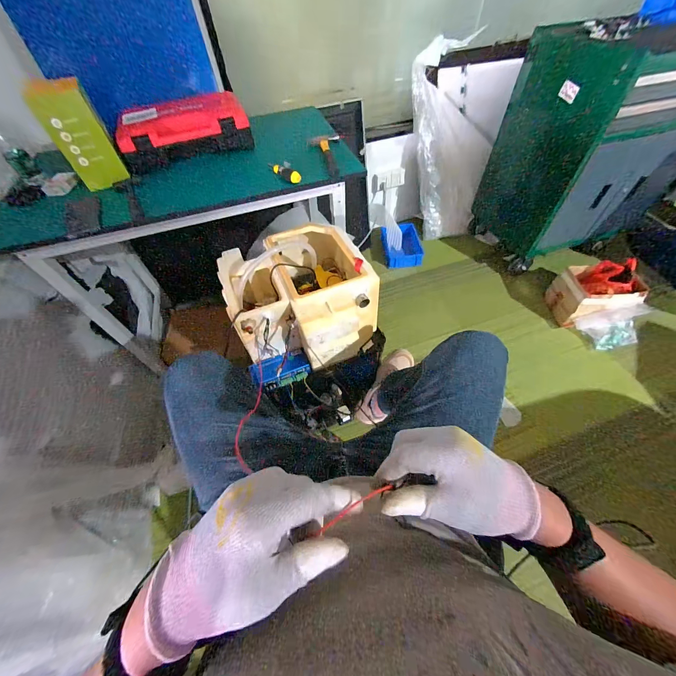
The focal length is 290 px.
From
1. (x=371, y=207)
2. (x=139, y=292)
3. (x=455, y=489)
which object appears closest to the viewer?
(x=455, y=489)

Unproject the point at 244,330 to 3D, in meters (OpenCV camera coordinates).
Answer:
(-0.230, -0.017, 0.713)

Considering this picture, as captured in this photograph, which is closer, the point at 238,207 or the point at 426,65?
the point at 238,207

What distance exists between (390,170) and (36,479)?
1820mm

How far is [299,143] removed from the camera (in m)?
0.948

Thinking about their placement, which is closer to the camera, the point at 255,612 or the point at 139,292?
the point at 255,612

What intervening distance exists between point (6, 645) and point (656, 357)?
2.344m

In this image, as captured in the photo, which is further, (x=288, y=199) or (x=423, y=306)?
(x=423, y=306)

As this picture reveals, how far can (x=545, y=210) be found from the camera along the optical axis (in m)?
1.267

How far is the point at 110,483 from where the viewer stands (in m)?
0.813

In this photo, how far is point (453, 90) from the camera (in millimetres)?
1428

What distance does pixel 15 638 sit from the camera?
53.2cm

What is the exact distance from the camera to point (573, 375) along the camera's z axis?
130.3cm

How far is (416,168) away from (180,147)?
3.964 ft

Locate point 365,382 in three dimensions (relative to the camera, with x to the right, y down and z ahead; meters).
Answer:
(0.094, 0.151, 0.993)

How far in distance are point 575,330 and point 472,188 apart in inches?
35.99

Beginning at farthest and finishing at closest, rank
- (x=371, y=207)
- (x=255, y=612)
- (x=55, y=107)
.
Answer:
(x=371, y=207) > (x=55, y=107) > (x=255, y=612)

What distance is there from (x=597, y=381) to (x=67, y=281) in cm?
198.5

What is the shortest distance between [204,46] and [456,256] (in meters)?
1.349

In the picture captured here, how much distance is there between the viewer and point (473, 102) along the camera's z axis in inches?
56.75

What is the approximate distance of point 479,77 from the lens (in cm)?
137.6

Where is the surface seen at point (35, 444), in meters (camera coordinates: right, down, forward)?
(-0.689, 0.243, 0.662)

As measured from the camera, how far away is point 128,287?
4.016 feet
